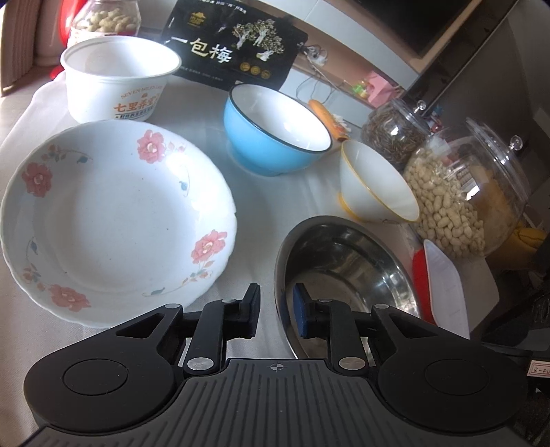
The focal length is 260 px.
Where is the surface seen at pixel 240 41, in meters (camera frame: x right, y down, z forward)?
(-0.060, -0.314, 0.352)

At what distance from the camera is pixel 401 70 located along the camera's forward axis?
1645 mm

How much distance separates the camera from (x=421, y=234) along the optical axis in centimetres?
42.7

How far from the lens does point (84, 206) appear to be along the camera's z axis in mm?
170

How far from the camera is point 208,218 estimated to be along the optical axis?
0.679 ft

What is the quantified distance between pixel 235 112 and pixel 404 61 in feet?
6.97

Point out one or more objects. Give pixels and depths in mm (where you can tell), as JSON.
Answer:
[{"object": "steel bowl", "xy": [347, 264]}, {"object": "floral white plate", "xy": [110, 213], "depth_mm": 181}, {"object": "blue bowl", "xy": [275, 134]}, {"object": "peanut jar", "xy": [463, 199], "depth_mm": 361}, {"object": "yellow-rimmed white bowl", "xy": [374, 185]}, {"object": "black snack bag", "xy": [233, 45], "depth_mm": 353}]

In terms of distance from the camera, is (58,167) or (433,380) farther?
(58,167)

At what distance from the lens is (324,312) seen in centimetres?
10.3

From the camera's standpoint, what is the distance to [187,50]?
0.34 m

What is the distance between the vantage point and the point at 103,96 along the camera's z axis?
0.18m

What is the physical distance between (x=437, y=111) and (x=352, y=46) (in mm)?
1547

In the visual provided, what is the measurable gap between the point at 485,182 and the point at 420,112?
27.0 cm

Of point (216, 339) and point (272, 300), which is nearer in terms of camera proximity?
point (216, 339)

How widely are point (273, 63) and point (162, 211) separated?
347 mm

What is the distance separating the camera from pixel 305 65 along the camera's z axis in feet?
5.21

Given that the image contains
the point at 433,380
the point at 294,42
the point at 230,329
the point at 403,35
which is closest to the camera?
the point at 433,380

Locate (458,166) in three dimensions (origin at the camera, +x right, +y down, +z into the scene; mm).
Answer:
(332, -109, 372)
